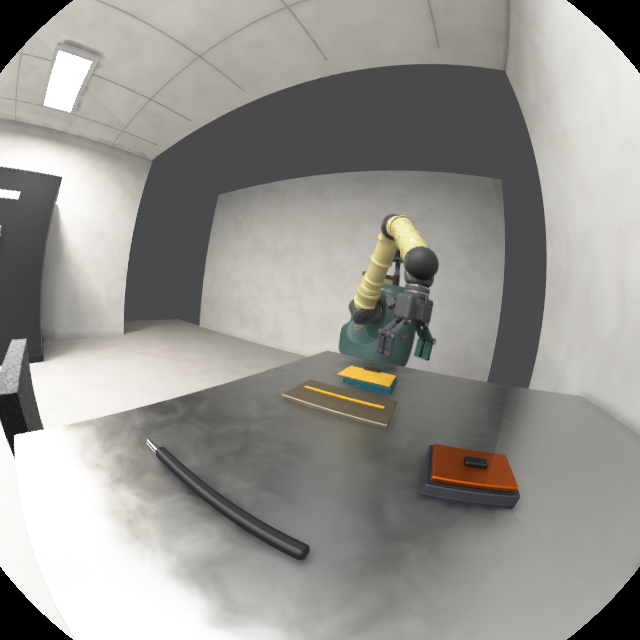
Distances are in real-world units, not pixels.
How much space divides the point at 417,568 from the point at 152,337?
4.542 m

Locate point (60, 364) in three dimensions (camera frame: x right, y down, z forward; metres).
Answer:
(-2.865, 0.491, 1.551)

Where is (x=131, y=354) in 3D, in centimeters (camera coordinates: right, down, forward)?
(-247.7, 45.3, 251.2)

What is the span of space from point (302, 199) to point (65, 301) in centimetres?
438.9

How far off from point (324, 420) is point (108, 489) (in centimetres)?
35.0

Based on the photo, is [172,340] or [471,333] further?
[172,340]

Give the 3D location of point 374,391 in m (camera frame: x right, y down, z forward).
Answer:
(0.136, 0.178, 0.579)

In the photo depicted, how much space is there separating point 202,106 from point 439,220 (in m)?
3.542

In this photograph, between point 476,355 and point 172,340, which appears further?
point 172,340

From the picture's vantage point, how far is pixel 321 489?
0.231 meters

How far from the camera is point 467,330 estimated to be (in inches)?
115.19

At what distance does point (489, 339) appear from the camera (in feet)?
9.131

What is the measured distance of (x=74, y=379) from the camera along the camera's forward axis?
1429 millimetres

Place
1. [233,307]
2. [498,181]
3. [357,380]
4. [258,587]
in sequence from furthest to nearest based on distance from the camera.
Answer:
[233,307]
[498,181]
[357,380]
[258,587]

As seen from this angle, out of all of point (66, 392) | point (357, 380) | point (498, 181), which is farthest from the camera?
point (498, 181)

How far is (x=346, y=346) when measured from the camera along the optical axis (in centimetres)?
150.1

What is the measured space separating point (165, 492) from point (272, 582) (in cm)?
14.1

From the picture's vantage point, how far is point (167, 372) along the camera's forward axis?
227.8 centimetres

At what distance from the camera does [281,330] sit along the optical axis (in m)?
4.229

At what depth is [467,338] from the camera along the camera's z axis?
9.604 feet

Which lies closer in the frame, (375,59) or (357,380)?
(357,380)

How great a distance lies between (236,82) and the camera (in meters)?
1.576

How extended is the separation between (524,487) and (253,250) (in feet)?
15.858
